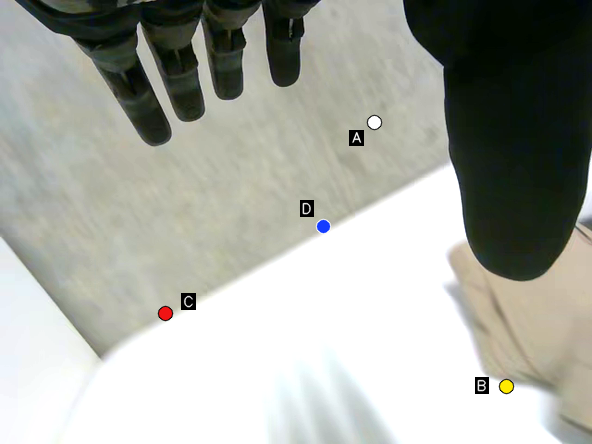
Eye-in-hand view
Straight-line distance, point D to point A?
~22.5 cm

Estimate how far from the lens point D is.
~72.8 cm

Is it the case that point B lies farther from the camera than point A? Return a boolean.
false

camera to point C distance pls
~69.6 cm

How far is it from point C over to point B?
~59.2 cm

